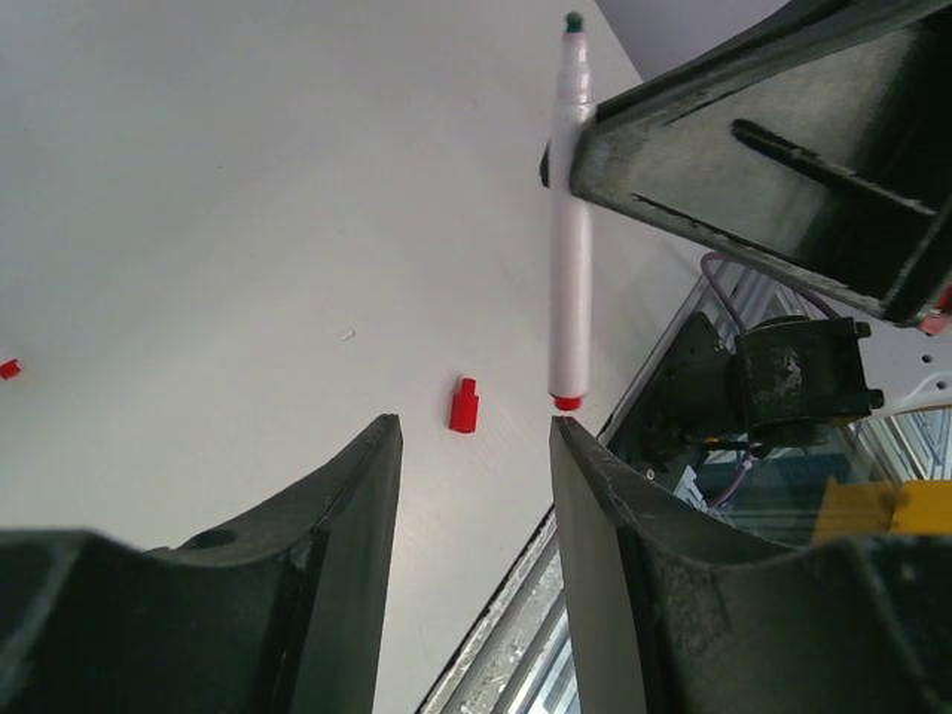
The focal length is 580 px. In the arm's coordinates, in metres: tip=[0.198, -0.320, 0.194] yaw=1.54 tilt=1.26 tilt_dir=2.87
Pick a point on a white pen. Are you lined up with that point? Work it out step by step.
White pen: pixel (570, 281)
Where the gripper would land, going straight down: (262, 483)
Offset right in the image ~ -0.003 m
Offset up in the image ~ 0.026 m
Image right, in the arm's axes = (cos(yaw), sin(yaw)) = (cos(1.54), sin(1.54)) = (0.031, 1.000)
Image up, in the arm's axes = (-sin(yaw), cos(yaw)) = (-1.000, 0.031)
Move = offset right * image right + offset up * image up = -0.003 * (0.031, 1.000) + 0.026 * (-1.000, 0.031) = (-0.026, -0.002) m
Goal = tip + move = (0.198, -0.320) + (-0.026, -0.002) = (0.172, -0.322) m
Length of the move = sqrt((-0.026)**2 + (-0.002)**2) = 0.026 m
Lined up (within 0.02 m)? 0.026 >= 0.02, so no
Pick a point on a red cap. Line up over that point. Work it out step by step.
Red cap: pixel (464, 412)
Where the gripper would land, going straight down: (262, 483)
Offset right in the image ~ 0.117 m
Offset up in the image ~ 0.048 m
Image right, in the arm's axes = (cos(yaw), sin(yaw)) = (cos(1.54), sin(1.54)) = (0.031, 1.000)
Image up, in the arm's axes = (-sin(yaw), cos(yaw)) = (-1.000, 0.031)
Move = offset right * image right + offset up * image up = 0.117 * (0.031, 1.000) + 0.048 * (-1.000, 0.031) = (-0.044, 0.118) m
Goal = tip + move = (0.198, -0.320) + (-0.044, 0.118) = (0.154, -0.202) m
Length of the move = sqrt((-0.044)**2 + 0.118**2) = 0.126 m
Lined up to begin with (within 0.02 m)? 0.126 >= 0.02, so no
